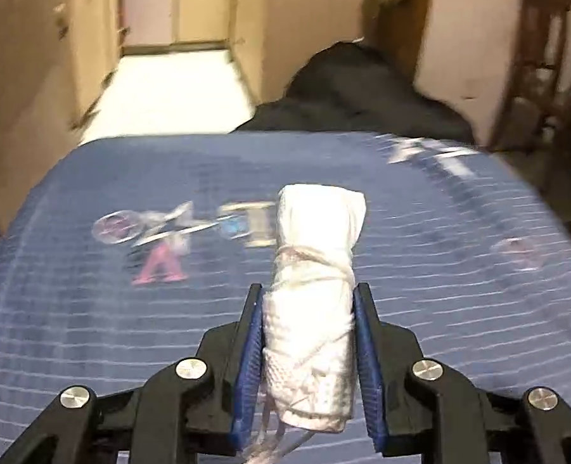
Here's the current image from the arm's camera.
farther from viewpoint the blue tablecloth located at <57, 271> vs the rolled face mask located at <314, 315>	the blue tablecloth
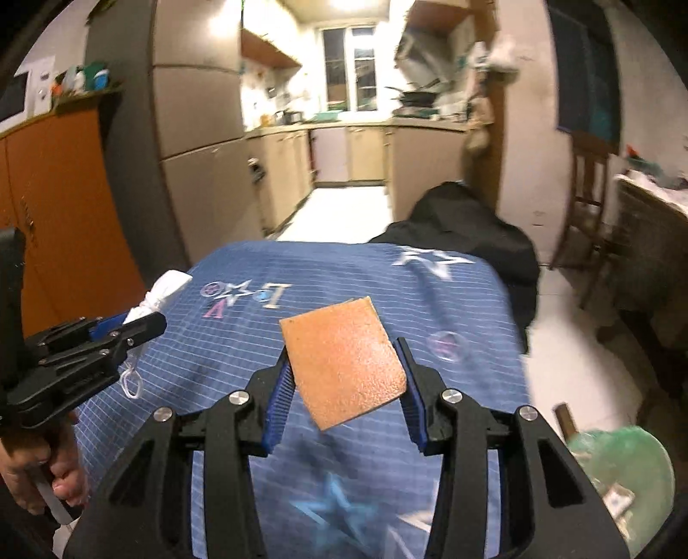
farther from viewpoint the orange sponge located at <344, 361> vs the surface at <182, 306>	the surface at <182, 306>
